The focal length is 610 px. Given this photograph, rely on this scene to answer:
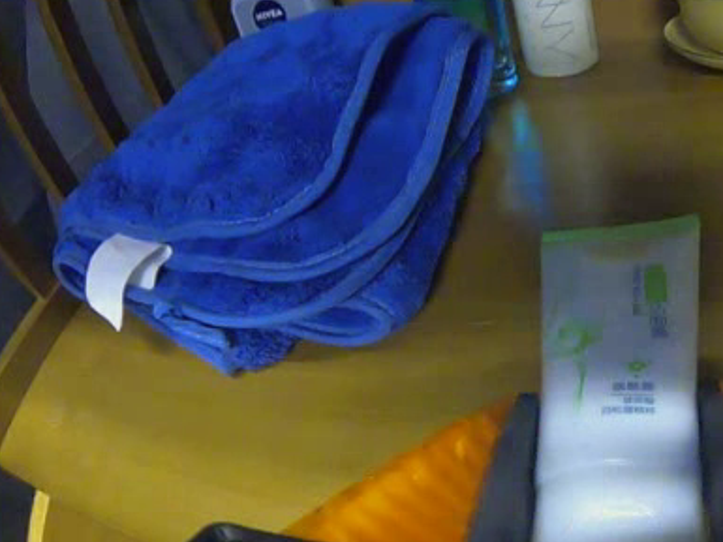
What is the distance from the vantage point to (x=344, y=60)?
227 mm

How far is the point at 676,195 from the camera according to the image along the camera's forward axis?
218mm

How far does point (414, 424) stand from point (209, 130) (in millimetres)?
146

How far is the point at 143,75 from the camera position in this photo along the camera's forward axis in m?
0.354

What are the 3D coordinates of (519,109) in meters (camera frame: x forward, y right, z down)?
(0.310, 0.082, -0.099)

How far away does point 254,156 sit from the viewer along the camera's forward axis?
224mm

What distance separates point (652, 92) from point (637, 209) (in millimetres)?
107

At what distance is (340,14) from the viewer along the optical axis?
26.0 centimetres

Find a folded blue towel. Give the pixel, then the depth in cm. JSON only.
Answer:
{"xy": [284, 184], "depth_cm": 21.6}

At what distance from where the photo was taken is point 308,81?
0.749 feet

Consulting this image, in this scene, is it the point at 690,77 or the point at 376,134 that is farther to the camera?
the point at 690,77

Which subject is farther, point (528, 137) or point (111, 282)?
point (528, 137)

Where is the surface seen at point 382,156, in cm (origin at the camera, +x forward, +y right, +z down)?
(21.6, 0.7, -4.6)

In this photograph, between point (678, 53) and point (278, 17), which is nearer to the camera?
point (678, 53)

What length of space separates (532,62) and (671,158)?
0.433 ft

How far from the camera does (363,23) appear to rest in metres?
0.240

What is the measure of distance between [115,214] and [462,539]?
213 millimetres

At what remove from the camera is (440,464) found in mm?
121
